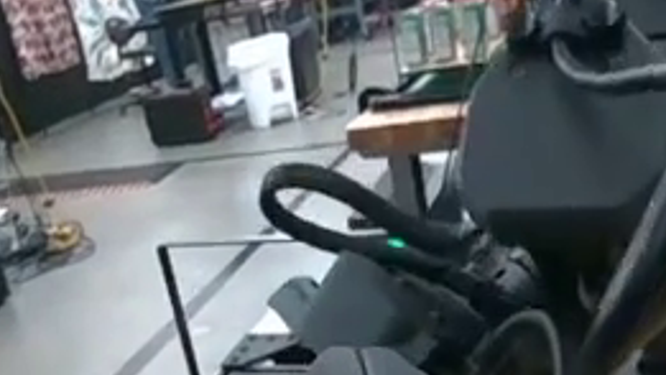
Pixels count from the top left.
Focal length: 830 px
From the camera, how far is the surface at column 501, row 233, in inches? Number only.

9.5

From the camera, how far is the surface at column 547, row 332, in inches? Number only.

10.6

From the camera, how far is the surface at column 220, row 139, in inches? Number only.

221.0

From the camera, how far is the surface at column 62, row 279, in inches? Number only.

146.2

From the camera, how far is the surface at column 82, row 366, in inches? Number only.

111.2

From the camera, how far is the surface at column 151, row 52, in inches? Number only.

230.0

